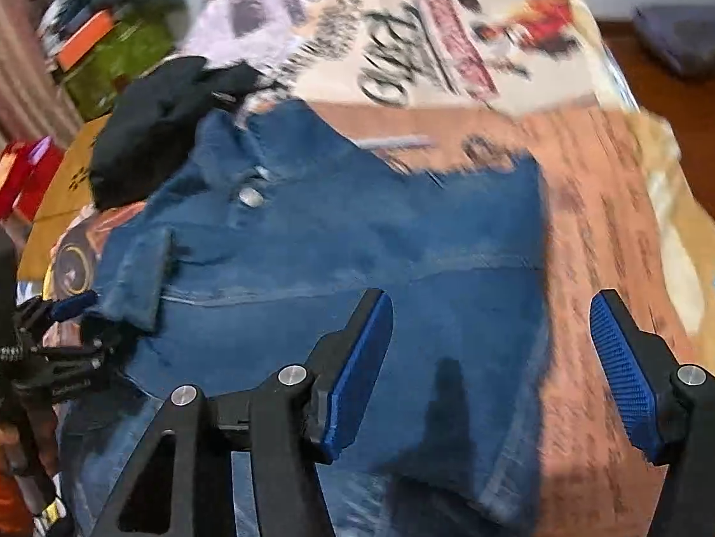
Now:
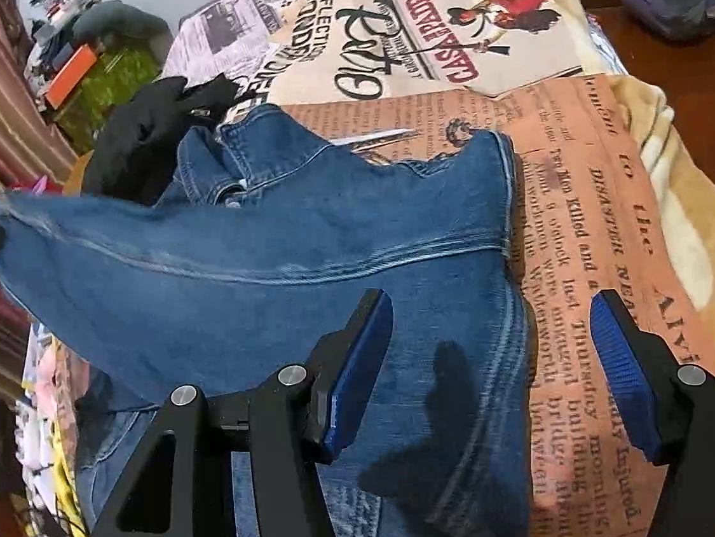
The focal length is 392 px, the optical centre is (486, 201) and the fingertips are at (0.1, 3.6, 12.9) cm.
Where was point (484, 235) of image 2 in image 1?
[506, 250]
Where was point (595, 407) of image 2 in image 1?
[591, 407]
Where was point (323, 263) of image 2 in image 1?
[343, 265]
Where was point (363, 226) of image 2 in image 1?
[383, 231]
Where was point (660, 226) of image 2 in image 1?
[660, 255]
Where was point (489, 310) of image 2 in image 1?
[506, 323]
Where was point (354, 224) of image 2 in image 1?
[375, 228]
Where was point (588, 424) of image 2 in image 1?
[584, 423]
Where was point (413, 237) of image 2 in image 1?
[433, 247]
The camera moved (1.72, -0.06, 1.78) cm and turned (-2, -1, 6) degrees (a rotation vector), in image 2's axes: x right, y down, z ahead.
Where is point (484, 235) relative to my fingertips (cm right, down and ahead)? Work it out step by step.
In image 1: (506, 250)
Lens distortion: small
With the camera's turn undone = (506, 250) rotated by (2, 1, -6) degrees = (517, 234)
Disparity in x = 517 − 484 = 33 px
Pixels from centre = 517 − 486 = 31 px
Depth = (focal length × move right − pixels from centre × move ahead) / disparity = (392 × 1.72 − 31 × 1.78) / 33 = (674.24 − 55.18) / 33 = 619.06 / 33 = 18.8 cm
Right of the camera = (x − centre x) × depth / focal length = (484 − 486) × 18.8 / 392 = -0.1 cm
Down from the camera = (y − centre y) × depth / focal length = (235 − 201) × 18.8 / 392 = 1.6 cm
From the fingertips = (right, down, depth) − fingertips = (-0.1, 1.6, 18.8) − (0.1, 3.6, 12.9) = (-0.2, -2.0, 5.9) cm
If I closed now, would that point be between the fingertips? no
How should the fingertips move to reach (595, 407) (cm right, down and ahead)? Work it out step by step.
In image 1: (591, 407)
Lens distortion: too large to triangulate
Depth ≈ 15.1 cm
Right of the camera ≈ 4.8 cm
Down from the camera ≈ 9.1 cm
From the fingertips = (right, down, depth) − fingertips = (4.8, 9.1, 15.1) − (0.1, 3.6, 12.9) = (4.7, 5.5, 2.2) cm
If I closed now, would that point be between the fingertips? no
